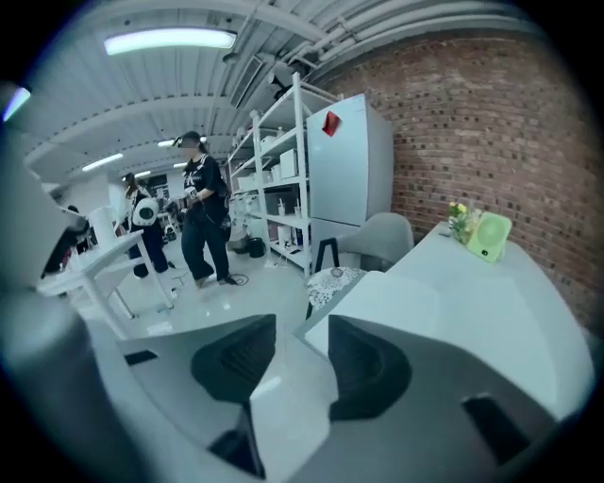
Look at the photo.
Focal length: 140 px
How far is point <225, 172> located from the notebook at <386, 303>?
Answer: 7.43 m
Judging by depth only, is the notebook at <386, 303> nearer to the viewer than point <225, 172>?
Answer: Yes
Which of these is closer to the viewer: point <407, 321> or point <173, 188>?
Answer: Point <407, 321>
Is point <335, 124> out past 0.4 m from the camera?
Answer: Yes
depth of point <259, 293>
Answer: 1.35 m
Work out how far point <207, 257> is from the camera's viewpoint.
Answer: 2.08 m
I'd like the distance from the camera to point <180, 299>.
Answer: 1.20 m
